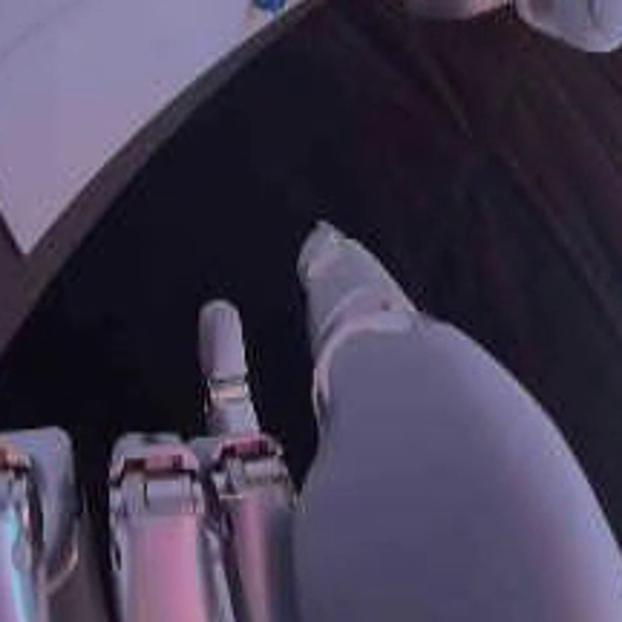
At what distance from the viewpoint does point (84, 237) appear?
272mm

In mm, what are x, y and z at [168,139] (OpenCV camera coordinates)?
(-123, -123, 320)

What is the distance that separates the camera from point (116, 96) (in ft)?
0.691

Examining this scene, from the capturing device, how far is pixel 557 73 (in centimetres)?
114.1

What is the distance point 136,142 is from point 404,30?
896 mm

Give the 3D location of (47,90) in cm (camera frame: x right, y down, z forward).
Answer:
(-12.4, -9.0, 15.4)

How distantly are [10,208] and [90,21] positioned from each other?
8.6 cm

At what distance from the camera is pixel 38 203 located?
0.628 feet

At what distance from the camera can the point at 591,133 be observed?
109.1 cm

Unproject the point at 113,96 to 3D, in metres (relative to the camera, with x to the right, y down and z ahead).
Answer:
(-0.117, -0.107, 0.207)

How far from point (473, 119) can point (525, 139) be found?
0.189 metres

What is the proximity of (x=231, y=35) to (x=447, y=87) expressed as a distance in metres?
0.797

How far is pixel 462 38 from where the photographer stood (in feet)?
3.333

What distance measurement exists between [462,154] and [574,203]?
1.323 feet

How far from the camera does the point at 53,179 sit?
7.69 inches

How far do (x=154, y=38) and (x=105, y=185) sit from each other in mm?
101

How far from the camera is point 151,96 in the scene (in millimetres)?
246

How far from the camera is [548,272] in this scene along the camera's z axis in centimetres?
85.4
